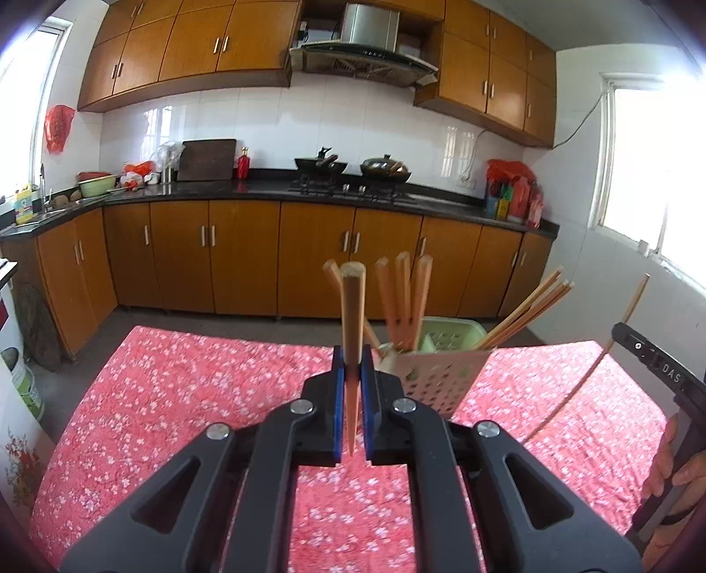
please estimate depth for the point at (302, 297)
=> roughly 1.47 m
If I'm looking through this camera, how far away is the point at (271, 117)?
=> roughly 1.46 m
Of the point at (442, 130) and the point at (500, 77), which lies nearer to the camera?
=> the point at (500, 77)
